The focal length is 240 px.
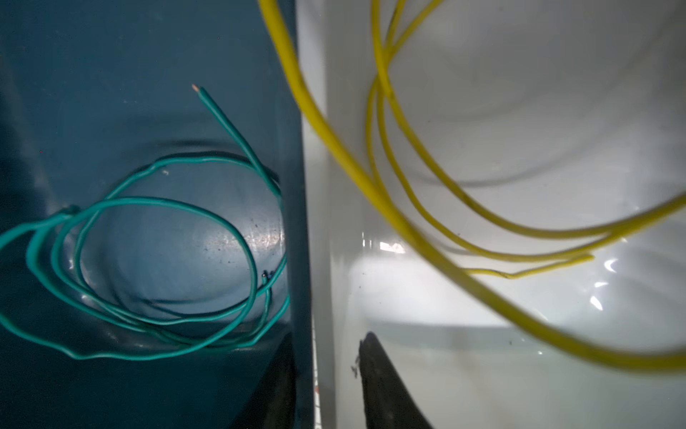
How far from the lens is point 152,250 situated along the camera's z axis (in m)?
0.14

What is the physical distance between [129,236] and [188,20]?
0.11 meters

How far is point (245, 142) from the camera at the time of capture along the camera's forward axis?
0.12 m

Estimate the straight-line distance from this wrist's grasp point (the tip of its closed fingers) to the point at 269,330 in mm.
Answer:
69

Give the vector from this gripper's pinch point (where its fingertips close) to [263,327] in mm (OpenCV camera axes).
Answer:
(-41, 18, 55)

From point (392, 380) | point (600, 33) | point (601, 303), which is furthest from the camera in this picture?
point (601, 303)

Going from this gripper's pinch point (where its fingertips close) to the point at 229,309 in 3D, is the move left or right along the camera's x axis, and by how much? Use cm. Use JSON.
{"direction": "left", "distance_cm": 6.1}

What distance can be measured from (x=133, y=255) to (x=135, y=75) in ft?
0.30

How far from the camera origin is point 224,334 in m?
0.15

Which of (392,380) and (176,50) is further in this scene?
(176,50)

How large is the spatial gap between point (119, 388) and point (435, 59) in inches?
8.78

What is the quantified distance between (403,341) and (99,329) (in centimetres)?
18.5

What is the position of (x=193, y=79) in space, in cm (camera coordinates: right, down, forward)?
(-6.3, -5.6, 11.2)

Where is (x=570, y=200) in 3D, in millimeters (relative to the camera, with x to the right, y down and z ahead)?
(118, -4, 118)

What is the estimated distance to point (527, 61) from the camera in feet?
0.34

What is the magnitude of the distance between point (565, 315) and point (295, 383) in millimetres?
157

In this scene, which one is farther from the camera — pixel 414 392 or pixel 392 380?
pixel 414 392

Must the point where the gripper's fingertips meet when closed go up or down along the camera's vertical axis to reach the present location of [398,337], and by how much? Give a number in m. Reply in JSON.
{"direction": "down", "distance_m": 0.025}

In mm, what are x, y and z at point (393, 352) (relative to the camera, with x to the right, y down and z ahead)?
(40, 85, 153)

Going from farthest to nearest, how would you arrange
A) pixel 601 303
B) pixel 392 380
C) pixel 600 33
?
pixel 601 303 > pixel 600 33 > pixel 392 380

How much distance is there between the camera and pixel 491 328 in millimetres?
146

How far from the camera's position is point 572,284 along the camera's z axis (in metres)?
0.13

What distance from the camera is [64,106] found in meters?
0.12

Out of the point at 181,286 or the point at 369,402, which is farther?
the point at 181,286

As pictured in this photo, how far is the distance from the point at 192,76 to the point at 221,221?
67 mm

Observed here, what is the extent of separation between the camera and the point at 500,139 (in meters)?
0.11

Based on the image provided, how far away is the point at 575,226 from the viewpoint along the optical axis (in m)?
0.12
